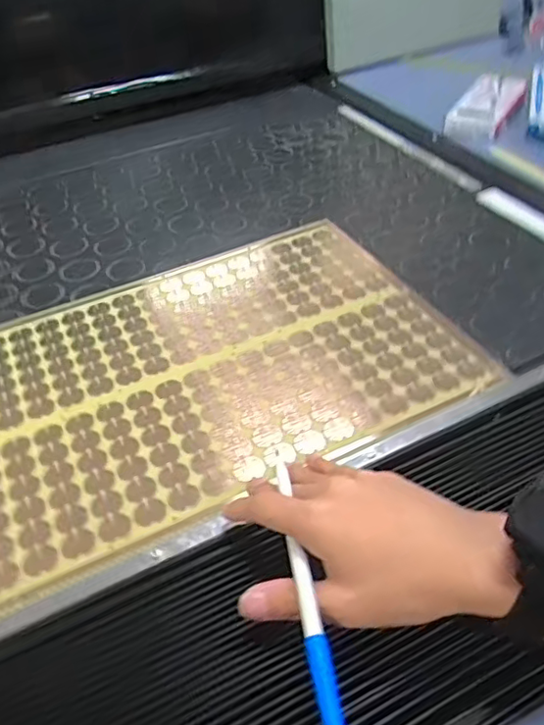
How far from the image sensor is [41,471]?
452mm

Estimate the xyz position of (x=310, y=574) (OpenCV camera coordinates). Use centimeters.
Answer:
(2.1, 11.8, 32.9)

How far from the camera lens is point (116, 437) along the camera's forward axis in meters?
0.472

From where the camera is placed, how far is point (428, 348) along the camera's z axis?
0.516 m

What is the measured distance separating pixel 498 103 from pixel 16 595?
80.8cm

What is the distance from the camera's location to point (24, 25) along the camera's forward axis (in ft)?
5.959

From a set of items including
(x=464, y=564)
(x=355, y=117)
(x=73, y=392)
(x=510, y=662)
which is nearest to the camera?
(x=464, y=564)

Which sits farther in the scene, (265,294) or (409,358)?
(265,294)

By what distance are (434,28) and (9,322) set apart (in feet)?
3.507

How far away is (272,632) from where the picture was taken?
0.349 meters

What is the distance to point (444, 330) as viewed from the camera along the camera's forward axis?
0.529 m

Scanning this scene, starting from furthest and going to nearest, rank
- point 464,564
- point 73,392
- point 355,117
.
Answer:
point 355,117
point 73,392
point 464,564

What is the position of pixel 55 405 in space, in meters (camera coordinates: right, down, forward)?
(-0.183, 0.036, 0.504)

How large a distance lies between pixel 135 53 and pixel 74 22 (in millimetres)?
197

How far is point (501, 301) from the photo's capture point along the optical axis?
0.565 metres

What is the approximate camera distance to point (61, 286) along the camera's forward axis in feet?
2.068

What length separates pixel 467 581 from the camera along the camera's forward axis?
29.2 cm

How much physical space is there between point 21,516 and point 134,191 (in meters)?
0.476

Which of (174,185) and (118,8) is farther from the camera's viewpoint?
(118,8)

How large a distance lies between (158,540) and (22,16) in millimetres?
1927

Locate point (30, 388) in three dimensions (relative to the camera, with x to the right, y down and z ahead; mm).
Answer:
(-210, 22, 521)

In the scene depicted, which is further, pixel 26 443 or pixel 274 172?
pixel 274 172

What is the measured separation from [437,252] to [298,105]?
1.477ft
